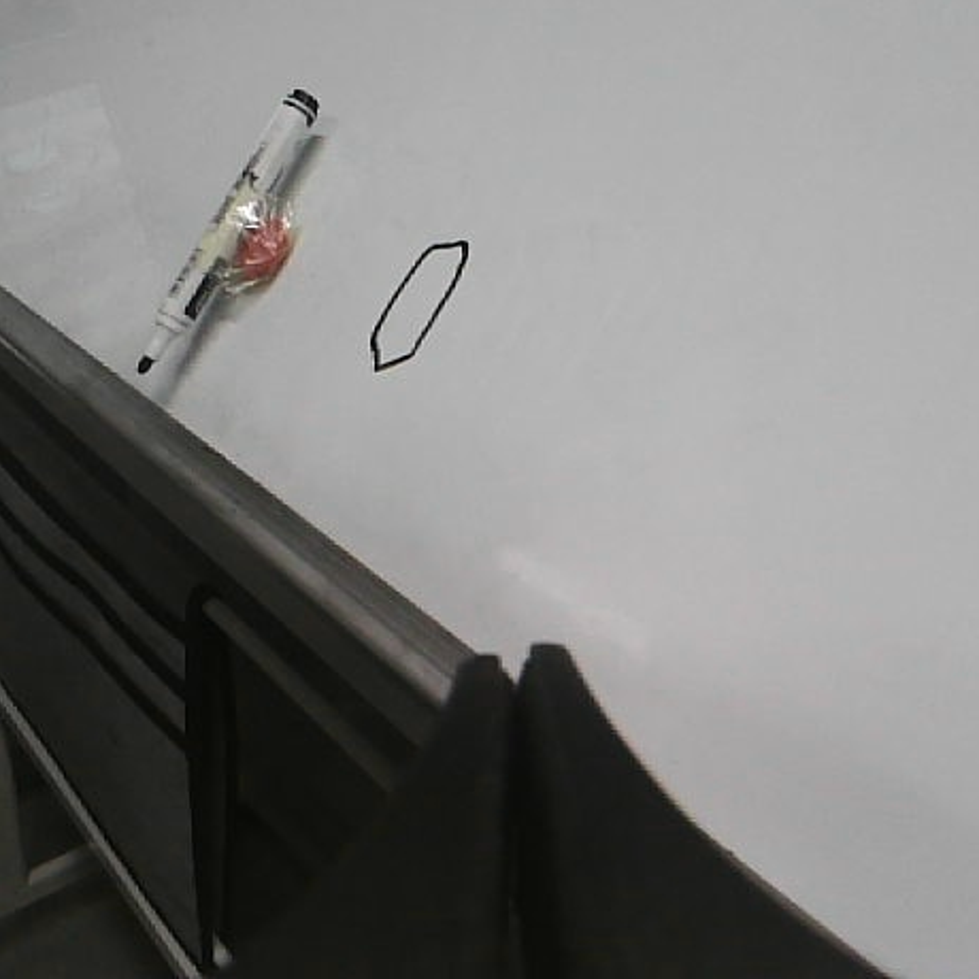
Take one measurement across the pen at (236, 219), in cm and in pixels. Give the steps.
Real size ≈ 13.8 cm
Edge pixels: (145, 371), (310, 97)
Size in the image = √((310 − 145)² + (371 − 97)²) = 320 px
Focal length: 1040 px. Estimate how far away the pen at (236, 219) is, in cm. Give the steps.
Distance = focal length × real size / size in the image = 1040 × 13.8 / 320 = 44.9 cm
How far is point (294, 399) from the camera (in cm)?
40.9
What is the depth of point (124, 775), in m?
0.697
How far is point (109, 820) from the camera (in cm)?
75.2
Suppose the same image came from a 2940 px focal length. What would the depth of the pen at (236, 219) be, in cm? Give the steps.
Distance = focal length × real size / size in the image = 2940 × 13.8 / 320 = 126.8 cm
